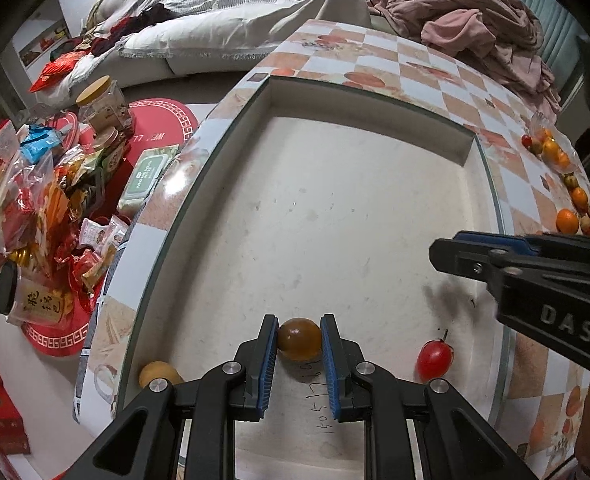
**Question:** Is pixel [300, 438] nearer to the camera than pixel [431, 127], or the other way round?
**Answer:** pixel [300, 438]

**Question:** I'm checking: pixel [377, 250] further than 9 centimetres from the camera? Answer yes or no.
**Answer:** yes

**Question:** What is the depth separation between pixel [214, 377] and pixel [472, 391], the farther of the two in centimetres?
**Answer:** 3.7

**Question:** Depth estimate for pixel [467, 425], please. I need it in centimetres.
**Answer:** 4.0

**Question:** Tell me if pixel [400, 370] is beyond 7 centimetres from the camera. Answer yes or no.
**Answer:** yes

